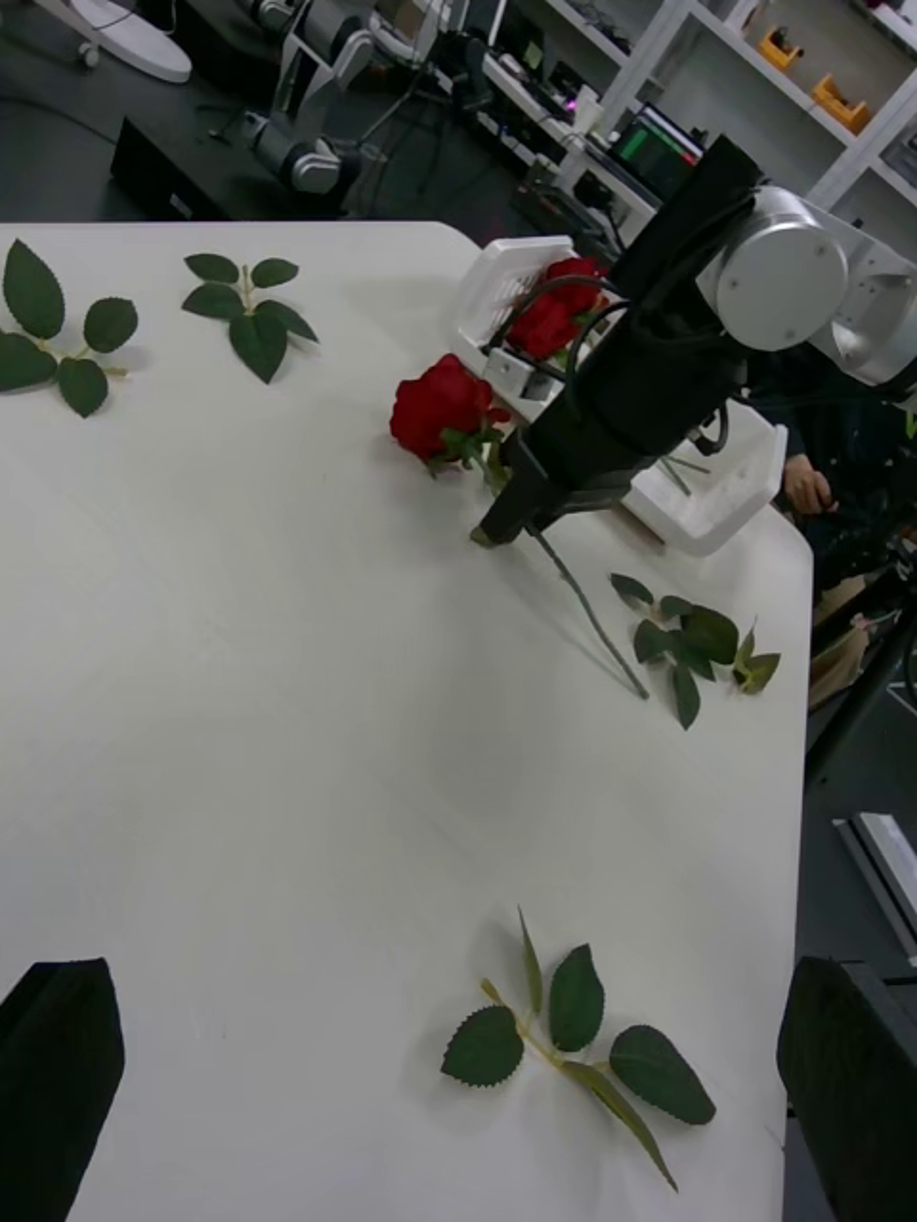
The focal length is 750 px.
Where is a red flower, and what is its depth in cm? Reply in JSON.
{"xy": [419, 417], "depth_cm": 59.1}
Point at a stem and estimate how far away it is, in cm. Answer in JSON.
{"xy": [533, 531], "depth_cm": 57.3}
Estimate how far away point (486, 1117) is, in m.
0.31
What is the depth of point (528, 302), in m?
0.82
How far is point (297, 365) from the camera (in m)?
0.61
